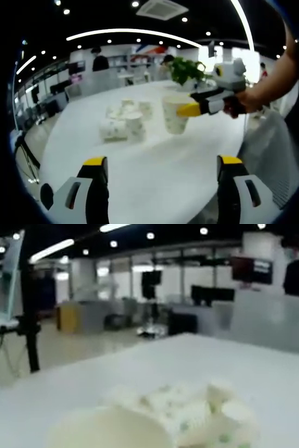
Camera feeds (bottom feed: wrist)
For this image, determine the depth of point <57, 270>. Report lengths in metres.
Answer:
~5.095 metres
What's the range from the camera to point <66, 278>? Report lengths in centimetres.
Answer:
~516.1 centimetres
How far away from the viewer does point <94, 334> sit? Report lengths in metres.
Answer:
~5.006 metres
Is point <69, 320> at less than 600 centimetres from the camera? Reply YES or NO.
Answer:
YES
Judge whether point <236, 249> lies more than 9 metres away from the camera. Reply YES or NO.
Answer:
NO
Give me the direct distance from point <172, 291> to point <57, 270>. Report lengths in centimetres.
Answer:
~279.0 centimetres
